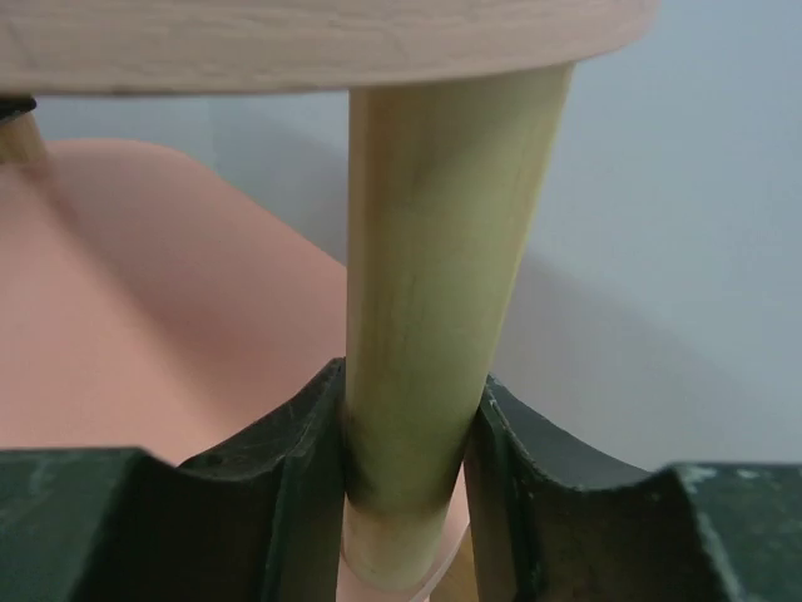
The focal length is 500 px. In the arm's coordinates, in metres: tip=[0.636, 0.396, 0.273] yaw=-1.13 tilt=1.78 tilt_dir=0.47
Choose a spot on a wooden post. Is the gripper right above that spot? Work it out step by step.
Wooden post: at (20, 138)
Where the gripper would land: (388, 484)
Error right in the picture ≈ -0.247 m
Error up in the picture ≈ 0.204 m
Picture right, in the arm's axes = (cos(yaw), sin(yaw)) = (cos(-1.13), sin(-1.13)) = (0.427, -0.904)
Picture up, in the arm's axes = (-sin(yaw), cos(yaw)) = (0.904, 0.427)
Move = error right × picture right + error up × picture up = -0.247 × (0.427, -0.904) + 0.204 × (0.904, 0.427) = (0.079, 0.310) m
Goal = tip + move = (0.636, 0.396) + (0.079, 0.310) = (0.715, 0.706) m
Distance to move = √(0.079² + 0.310²) = 0.320 m
Lined up (within 0.02 m)? 0.320 ≥ 0.02, so no
